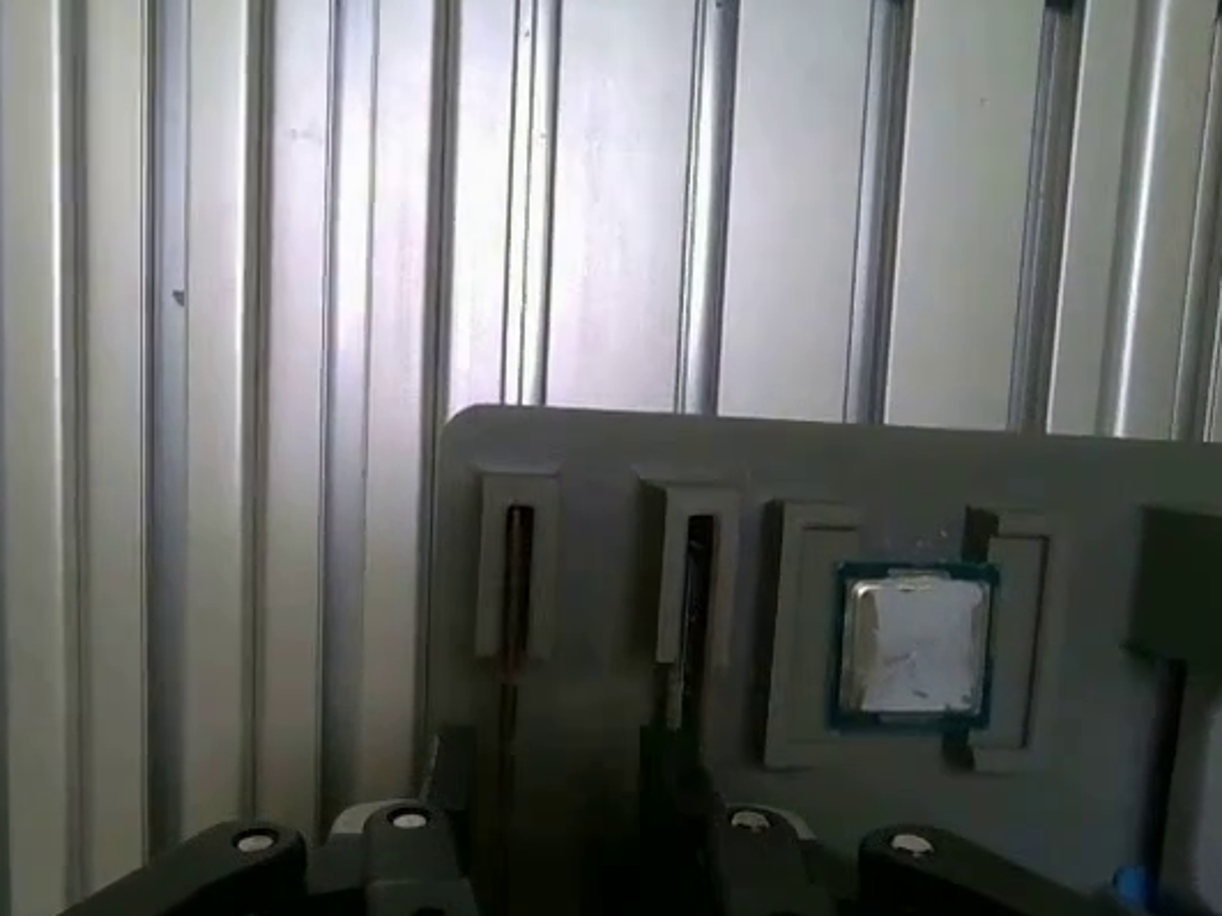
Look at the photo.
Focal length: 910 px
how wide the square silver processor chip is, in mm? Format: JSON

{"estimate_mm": 32}

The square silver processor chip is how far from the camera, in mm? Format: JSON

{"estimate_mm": 193}

